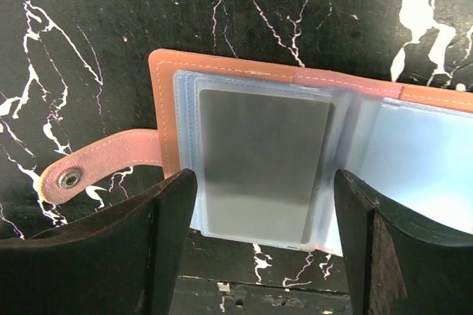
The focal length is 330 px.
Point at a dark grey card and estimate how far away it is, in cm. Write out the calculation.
Pixel: (262, 135)
Endpoints: (203, 161), (316, 173)
Apparent size = √((316 - 203)² + (173 - 161)²) = 114 px
Physical size ≈ 5.4 cm
Depth = focal length · physical size / apparent size = 330 · 5.4 / 114 = 15.6 cm
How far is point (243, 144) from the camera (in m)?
0.15
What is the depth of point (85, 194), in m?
0.19
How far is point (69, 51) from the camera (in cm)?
13.8
